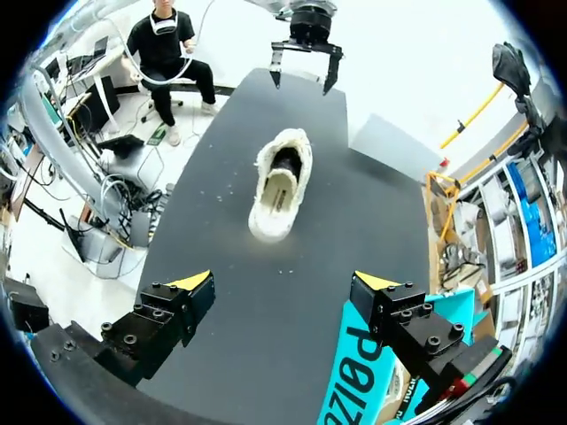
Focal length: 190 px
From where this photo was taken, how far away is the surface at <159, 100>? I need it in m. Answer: 0.881
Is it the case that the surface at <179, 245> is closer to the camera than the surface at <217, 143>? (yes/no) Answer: Yes.
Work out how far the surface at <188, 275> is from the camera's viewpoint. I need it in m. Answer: 0.280
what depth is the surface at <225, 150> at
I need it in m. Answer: 0.399
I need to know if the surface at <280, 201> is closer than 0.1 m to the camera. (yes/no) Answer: No.
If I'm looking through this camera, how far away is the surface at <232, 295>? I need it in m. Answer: 0.286
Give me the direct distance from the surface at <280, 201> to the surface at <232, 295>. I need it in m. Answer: 0.192
